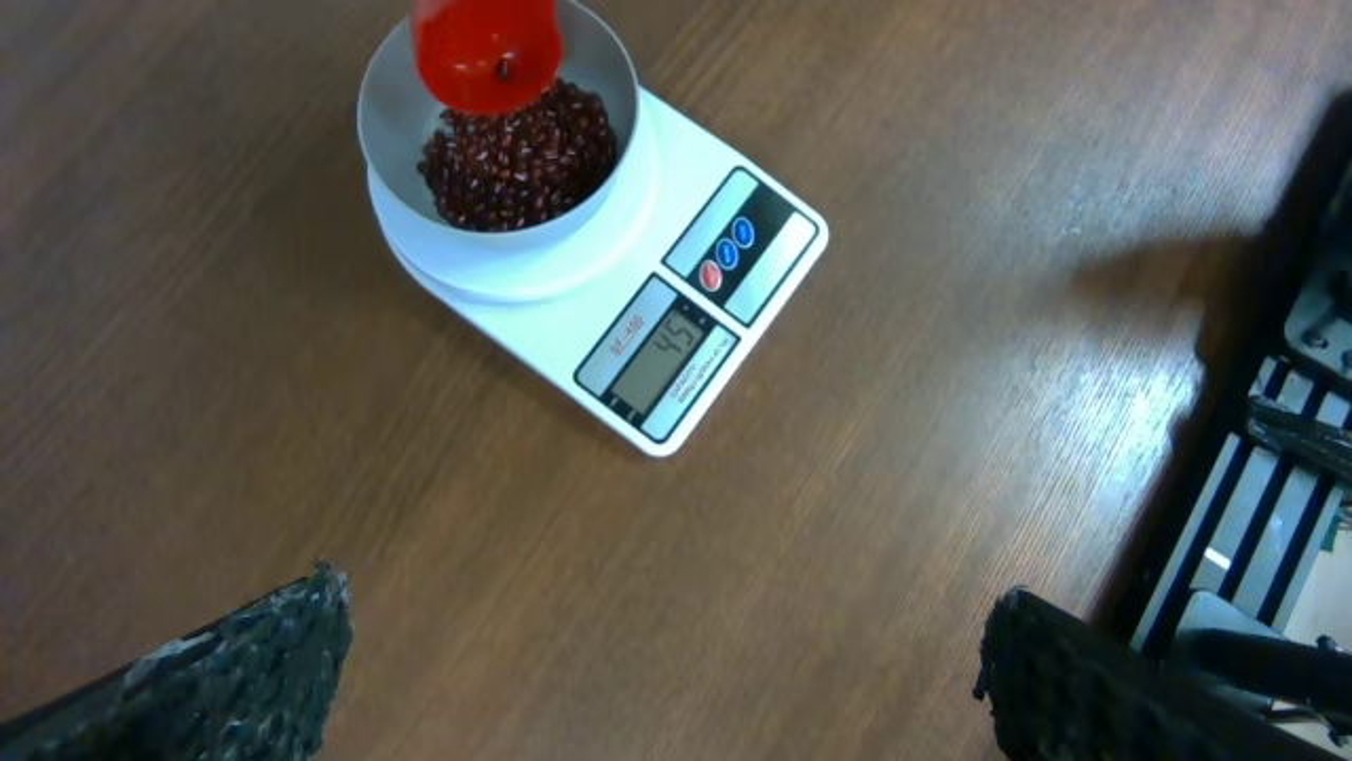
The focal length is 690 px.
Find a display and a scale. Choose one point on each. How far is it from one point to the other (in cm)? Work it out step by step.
Display: at (660, 360), depth ≈ 34.0 cm
Scale: at (630, 299), depth ≈ 34.3 cm
Difference across the image ≈ 3.4 cm
Depth difference = 34.3 - 34.0 = 0.3 cm
Straight-line distance = √(difference across the image² + depth difference²) = √(3.4² + 0.3²) = 3.4 cm
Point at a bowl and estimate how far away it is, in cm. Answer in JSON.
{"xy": [402, 108], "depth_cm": 31.8}
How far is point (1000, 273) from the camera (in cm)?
37.3
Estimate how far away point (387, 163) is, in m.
0.30
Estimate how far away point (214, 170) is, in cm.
37.7
